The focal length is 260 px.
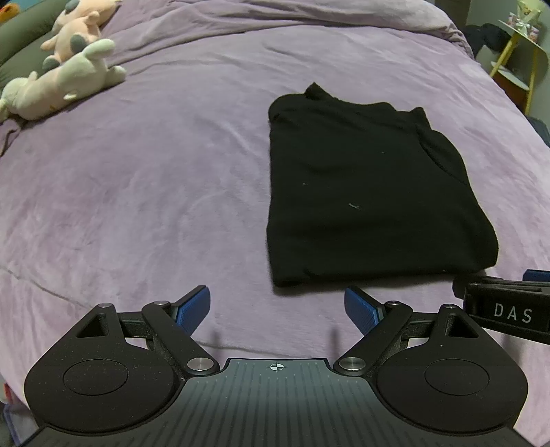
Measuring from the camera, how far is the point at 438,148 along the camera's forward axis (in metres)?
0.26

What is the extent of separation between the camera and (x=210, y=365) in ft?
0.20

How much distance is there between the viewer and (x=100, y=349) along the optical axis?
0.06 m

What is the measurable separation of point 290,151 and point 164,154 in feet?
0.59

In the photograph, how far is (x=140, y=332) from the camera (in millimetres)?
85

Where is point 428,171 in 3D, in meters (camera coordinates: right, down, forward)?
(0.164, -0.061, 0.237)

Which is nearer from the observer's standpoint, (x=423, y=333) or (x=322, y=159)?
(x=423, y=333)

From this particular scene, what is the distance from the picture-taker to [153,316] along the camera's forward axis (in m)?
0.09

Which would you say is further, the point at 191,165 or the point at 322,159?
the point at 191,165

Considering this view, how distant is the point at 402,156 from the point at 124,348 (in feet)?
0.98

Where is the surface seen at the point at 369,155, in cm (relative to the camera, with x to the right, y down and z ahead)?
(10.0, -7.7, 25.7)

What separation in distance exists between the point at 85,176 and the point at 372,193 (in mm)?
401

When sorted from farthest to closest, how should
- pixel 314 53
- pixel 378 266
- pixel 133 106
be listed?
pixel 314 53 > pixel 133 106 > pixel 378 266

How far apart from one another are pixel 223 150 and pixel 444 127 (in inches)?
13.41

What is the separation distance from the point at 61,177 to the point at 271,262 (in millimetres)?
406

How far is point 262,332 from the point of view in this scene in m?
0.19

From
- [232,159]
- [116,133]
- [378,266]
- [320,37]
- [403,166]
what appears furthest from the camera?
[320,37]

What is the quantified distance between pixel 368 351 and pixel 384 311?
3.6 centimetres

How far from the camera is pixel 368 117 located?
318mm

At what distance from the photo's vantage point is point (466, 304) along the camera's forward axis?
0.286 ft

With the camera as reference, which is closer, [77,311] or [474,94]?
[77,311]

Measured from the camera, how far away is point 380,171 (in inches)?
9.35

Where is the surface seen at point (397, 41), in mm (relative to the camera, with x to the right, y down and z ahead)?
(356, -548, 546)
